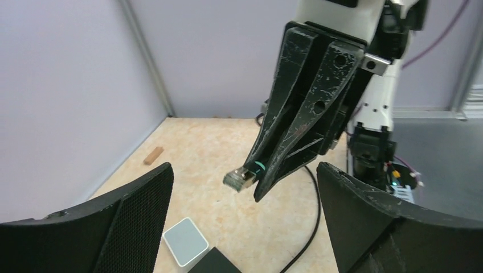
Are both of these false from the camera's view: 'the pale grey-blue card at (x=185, y=242) is right of the gripper' and 'the gripper is left of the pale grey-blue card at (x=185, y=242)'? Yes.
From the camera's view, if a tape measure were pulled out from the gripper to reach the pale grey-blue card at (x=185, y=242), which way would it extend, right or left? Left.
